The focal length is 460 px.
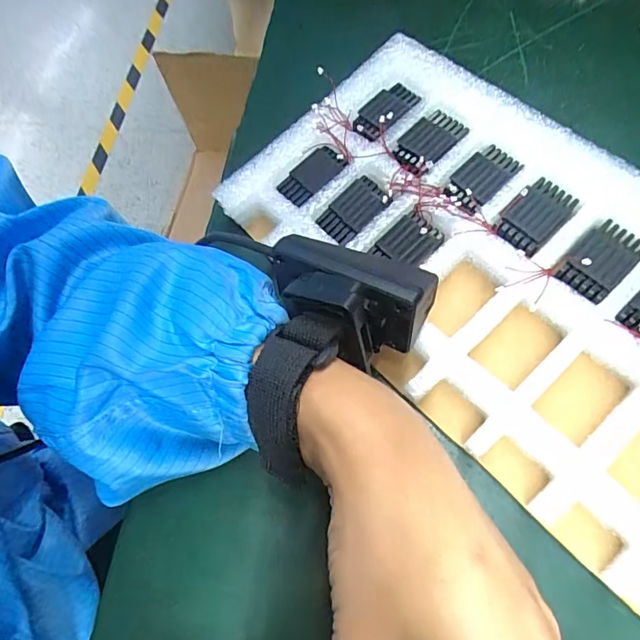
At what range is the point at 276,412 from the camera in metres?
0.166

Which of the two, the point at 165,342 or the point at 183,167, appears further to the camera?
the point at 183,167

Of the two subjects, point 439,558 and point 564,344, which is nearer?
point 439,558

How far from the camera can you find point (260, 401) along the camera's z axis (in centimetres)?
16.7

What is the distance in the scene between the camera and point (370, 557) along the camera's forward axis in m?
0.138

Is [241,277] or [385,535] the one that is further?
[241,277]

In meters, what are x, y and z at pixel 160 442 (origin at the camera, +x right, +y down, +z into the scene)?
(-0.072, 0.055, 0.205)

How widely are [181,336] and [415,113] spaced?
0.598 ft

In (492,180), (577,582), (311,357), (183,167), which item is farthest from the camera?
(183,167)

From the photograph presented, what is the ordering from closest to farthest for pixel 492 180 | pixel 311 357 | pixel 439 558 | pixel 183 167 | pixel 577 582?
pixel 439 558, pixel 311 357, pixel 577 582, pixel 492 180, pixel 183 167

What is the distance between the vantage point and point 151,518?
218 millimetres

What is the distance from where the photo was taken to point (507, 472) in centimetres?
20.4

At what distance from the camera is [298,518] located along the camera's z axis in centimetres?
21.0

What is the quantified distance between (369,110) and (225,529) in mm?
235

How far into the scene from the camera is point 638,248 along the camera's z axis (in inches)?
8.30

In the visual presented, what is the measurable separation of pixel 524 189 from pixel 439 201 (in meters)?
0.043

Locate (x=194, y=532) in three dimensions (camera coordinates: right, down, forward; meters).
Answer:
(-0.059, 0.101, 0.216)

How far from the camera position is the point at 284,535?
210mm

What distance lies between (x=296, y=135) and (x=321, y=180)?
34 mm

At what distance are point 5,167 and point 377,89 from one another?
0.213 metres

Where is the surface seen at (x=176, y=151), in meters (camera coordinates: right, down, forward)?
(-0.435, -0.511, 1.387)

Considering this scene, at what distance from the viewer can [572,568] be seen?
0.189m

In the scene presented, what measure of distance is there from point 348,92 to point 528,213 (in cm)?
12.4
